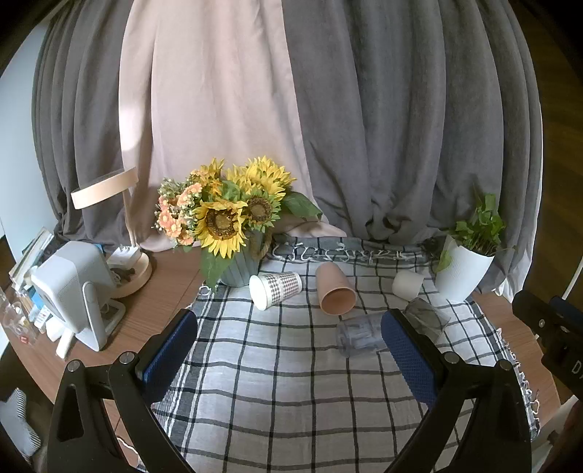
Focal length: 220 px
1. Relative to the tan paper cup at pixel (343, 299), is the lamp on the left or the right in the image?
left
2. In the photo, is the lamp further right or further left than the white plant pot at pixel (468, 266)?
left
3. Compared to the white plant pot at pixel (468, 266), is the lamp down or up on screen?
up
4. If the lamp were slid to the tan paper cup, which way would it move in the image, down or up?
down
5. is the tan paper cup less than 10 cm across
Yes
